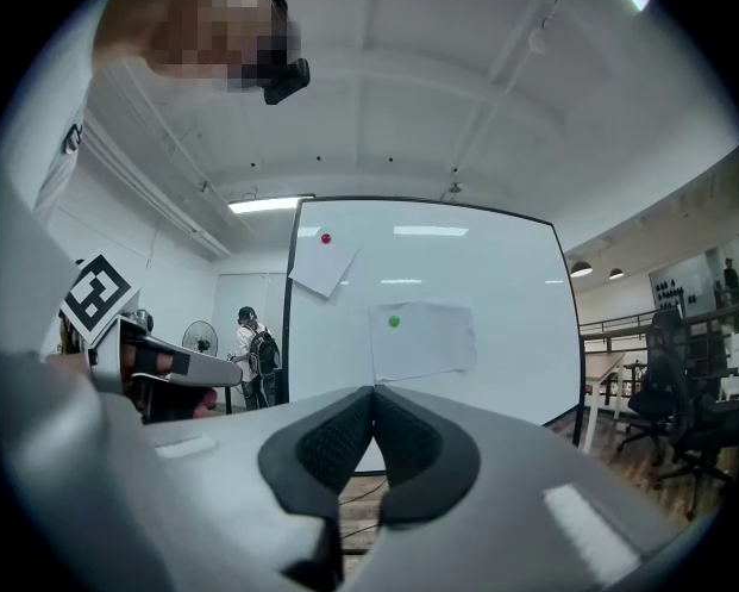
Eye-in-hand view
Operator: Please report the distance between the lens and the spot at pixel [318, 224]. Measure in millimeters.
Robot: 550 millimetres
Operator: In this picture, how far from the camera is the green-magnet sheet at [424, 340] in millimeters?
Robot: 472 millimetres
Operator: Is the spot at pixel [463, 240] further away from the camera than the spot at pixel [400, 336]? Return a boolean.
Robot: True
